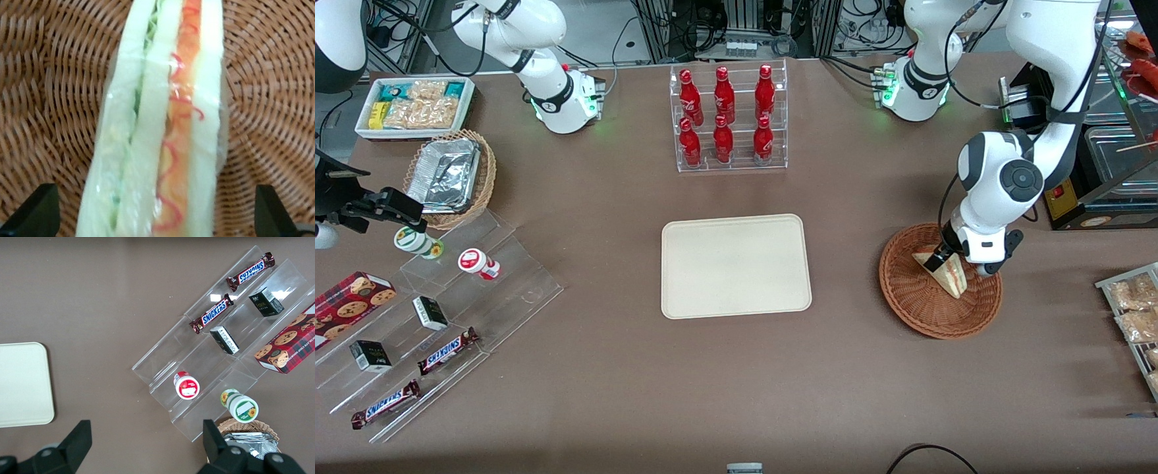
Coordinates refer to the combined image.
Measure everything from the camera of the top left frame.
<question>what is distance of the sandwich at (164, 130) to the camera
[centimetres]</question>
<answer>13.7 cm</answer>
<question>Horizontal and vertical move so the jaws point at the sandwich at (164, 130)? [centimetres]</question>
<answer>Right 0.4 cm / up 3.7 cm</answer>
